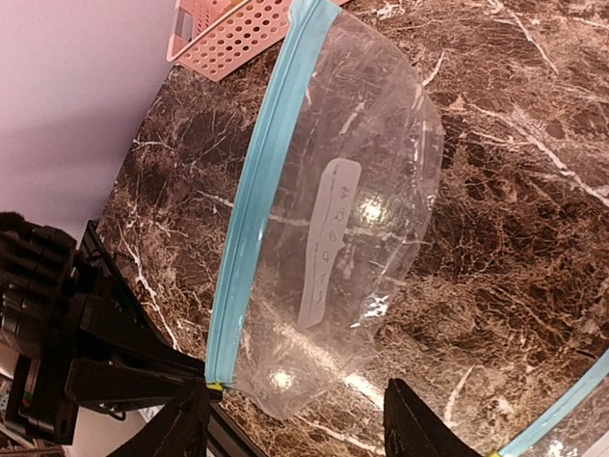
### From where this photo was taken, how far away is point 447,274 (meters)?
0.224

### Determine whether point 124,270 is positioned farther from the camera than point 513,174.
yes

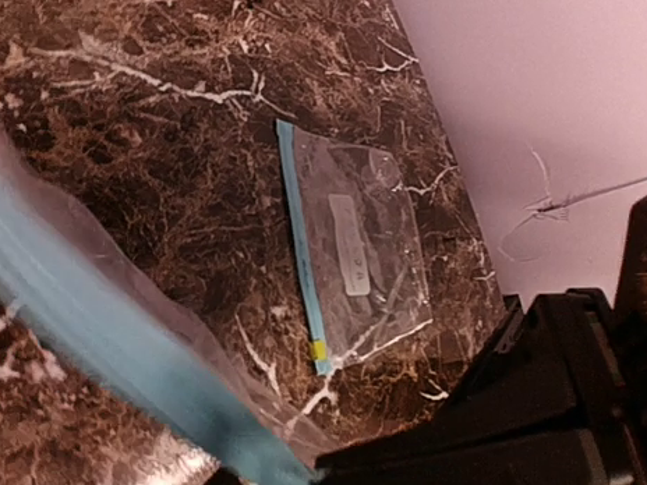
### From where this photo was taken, how far away is point 410,300 (meters)?
0.467

### Determine whether point 283,332 is positioned farther from the camera than point 159,176.
yes

